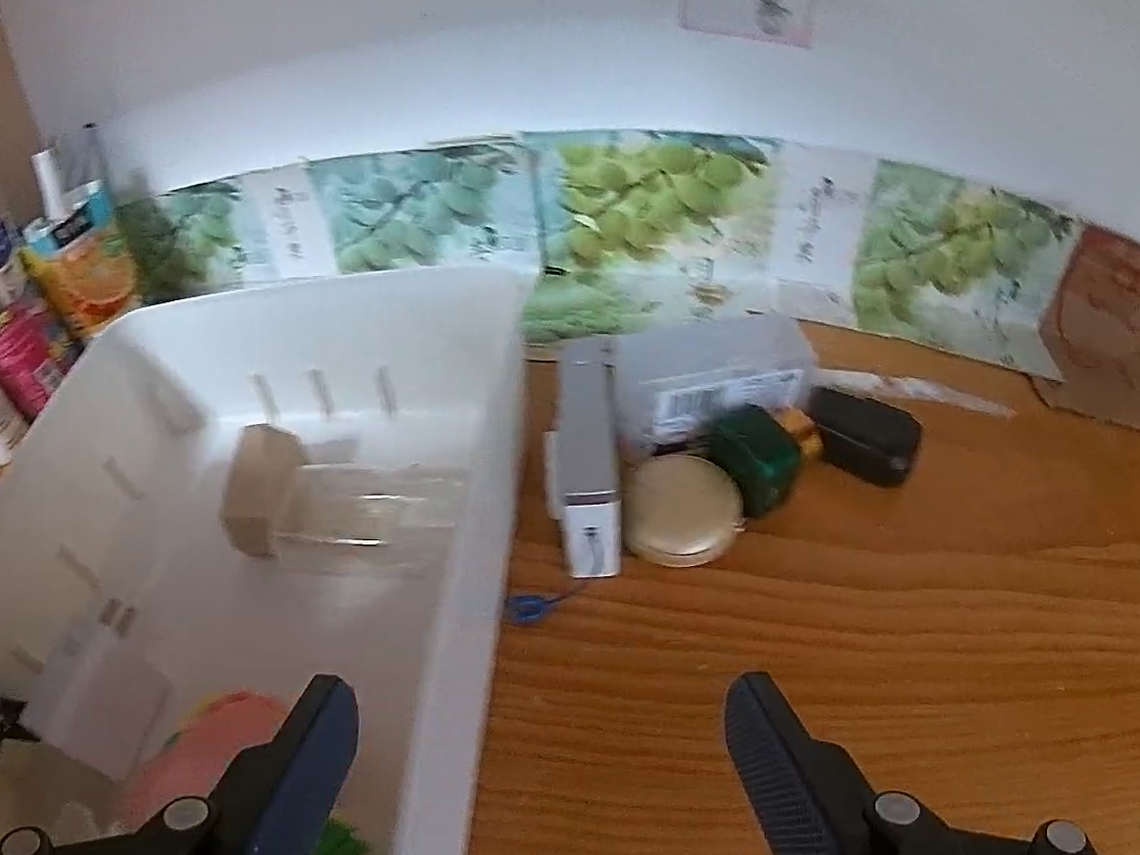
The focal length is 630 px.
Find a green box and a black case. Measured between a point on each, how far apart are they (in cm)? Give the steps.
Green box: at (758, 449), depth ≈ 25.0 cm
Black case: at (865, 425), depth ≈ 27.1 cm
Gap across the image ≈ 6.6 cm
Depth gap = 27.1 - 25.0 = 2.1 cm
Total distance = √(gap across the image² + depth gap²) = √(6.6² + 2.1²) = 6.9 cm
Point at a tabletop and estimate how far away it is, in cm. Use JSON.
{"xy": [943, 665], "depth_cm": 22.0}
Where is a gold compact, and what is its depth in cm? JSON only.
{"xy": [683, 511], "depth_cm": 26.0}
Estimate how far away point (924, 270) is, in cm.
34.1
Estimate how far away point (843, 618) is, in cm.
24.0
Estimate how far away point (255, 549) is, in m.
0.272
